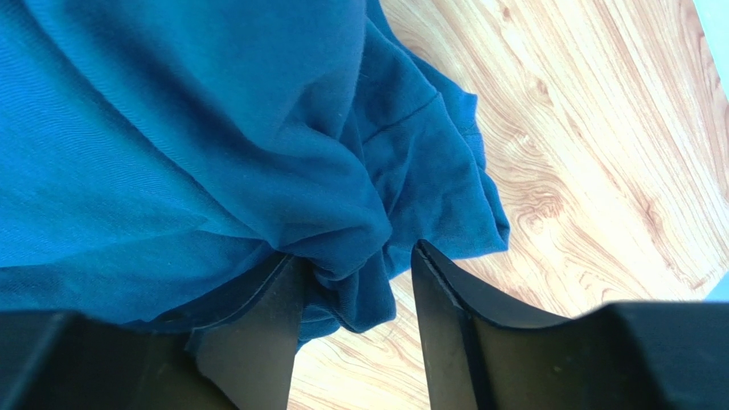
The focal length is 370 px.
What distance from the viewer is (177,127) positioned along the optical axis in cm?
9.0

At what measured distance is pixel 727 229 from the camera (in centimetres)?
30.5

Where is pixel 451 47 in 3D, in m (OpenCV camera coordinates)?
(0.042, -0.071, 0.166)

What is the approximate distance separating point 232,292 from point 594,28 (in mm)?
217

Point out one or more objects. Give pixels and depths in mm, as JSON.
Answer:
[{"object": "blue shirt", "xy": [171, 128], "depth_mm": 89}]

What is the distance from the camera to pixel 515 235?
0.219 metres

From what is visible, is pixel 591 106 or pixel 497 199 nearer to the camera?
pixel 497 199

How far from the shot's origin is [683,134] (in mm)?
245

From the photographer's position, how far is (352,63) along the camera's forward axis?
9.7 cm

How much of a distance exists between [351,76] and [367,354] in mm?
161

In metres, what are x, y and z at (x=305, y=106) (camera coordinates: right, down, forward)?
(-0.015, -0.027, 0.101)

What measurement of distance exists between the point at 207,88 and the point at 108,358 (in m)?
0.065

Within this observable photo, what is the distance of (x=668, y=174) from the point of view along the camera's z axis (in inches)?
9.95

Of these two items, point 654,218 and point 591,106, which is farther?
point 654,218

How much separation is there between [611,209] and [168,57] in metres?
0.269

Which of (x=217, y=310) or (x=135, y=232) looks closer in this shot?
(x=217, y=310)

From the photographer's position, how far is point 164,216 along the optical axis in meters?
0.105

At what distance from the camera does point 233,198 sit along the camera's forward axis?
0.102 meters
